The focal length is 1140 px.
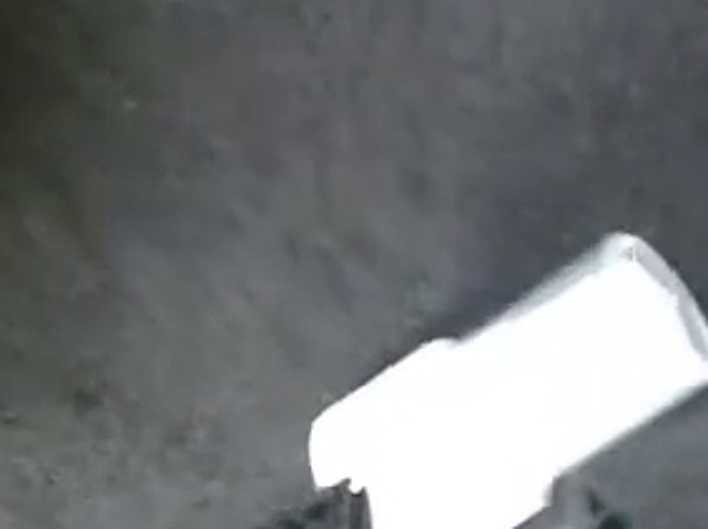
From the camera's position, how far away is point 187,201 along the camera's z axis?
0.415 ft

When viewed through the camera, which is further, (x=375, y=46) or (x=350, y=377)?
(x=350, y=377)

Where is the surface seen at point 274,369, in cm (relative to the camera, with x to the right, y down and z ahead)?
(-0.9, 1.3, 13.6)

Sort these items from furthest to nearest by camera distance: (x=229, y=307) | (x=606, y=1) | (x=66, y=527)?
(x=66, y=527), (x=229, y=307), (x=606, y=1)

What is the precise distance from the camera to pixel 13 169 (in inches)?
5.04

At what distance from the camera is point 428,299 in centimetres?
12.8

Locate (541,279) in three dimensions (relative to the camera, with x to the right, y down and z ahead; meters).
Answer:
(0.021, 0.002, 0.125)

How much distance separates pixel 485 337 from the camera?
124 mm

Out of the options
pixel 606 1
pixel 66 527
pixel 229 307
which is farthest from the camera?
pixel 66 527

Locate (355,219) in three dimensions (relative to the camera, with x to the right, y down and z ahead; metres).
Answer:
(0.000, -0.005, 0.125)

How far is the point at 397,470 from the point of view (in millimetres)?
122

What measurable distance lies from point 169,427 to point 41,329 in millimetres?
19

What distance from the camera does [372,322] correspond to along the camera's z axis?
0.429 feet

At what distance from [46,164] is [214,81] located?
0.022 metres

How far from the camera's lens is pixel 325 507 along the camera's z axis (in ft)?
0.397

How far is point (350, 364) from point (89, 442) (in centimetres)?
3.7

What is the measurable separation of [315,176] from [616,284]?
0.034 m

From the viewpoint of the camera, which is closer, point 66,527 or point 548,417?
point 548,417

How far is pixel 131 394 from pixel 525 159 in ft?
0.188

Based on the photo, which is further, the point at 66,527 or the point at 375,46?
the point at 66,527

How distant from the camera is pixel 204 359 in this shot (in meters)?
0.137

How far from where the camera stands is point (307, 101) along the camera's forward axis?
4.68 inches

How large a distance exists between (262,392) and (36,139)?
1.50 inches
